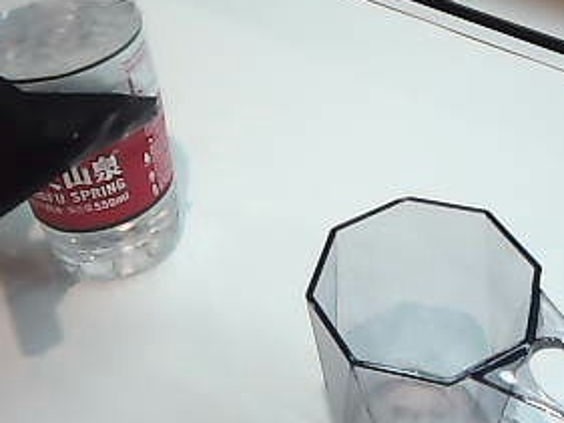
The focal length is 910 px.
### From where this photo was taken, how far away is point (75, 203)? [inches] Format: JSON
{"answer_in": 16.6}

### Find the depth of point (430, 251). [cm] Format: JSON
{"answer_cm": 35.4}

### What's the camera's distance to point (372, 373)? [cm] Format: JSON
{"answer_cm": 29.7}

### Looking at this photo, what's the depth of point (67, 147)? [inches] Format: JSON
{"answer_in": 14.6}

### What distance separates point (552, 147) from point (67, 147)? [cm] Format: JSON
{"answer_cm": 27.4}

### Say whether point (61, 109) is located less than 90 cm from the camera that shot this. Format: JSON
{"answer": true}

